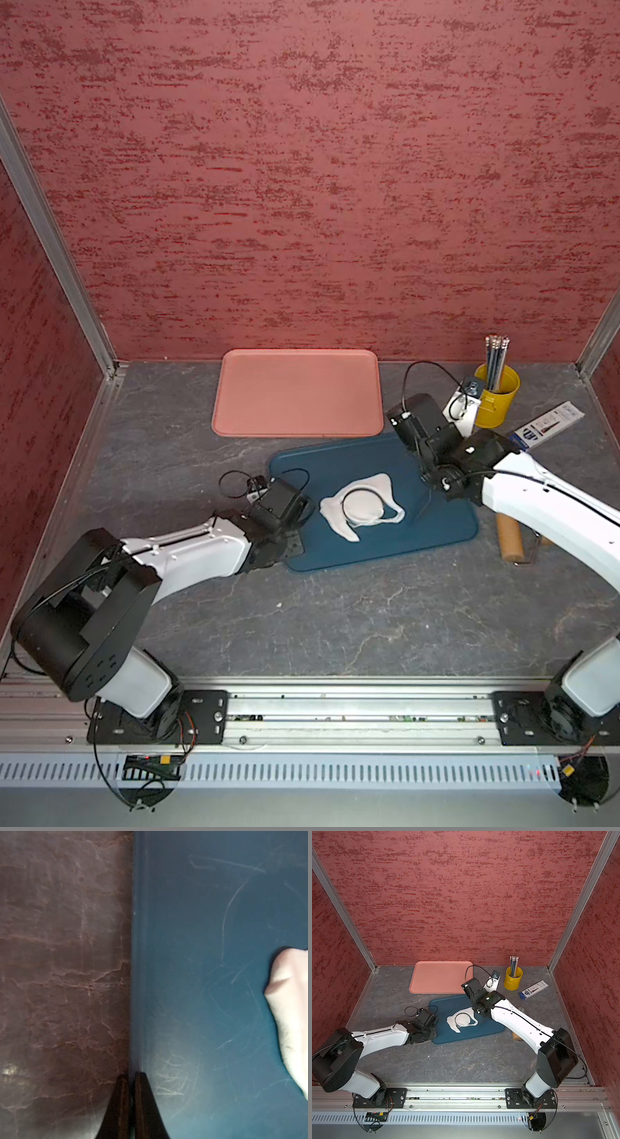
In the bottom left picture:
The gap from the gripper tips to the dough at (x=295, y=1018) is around eleven centimetres.
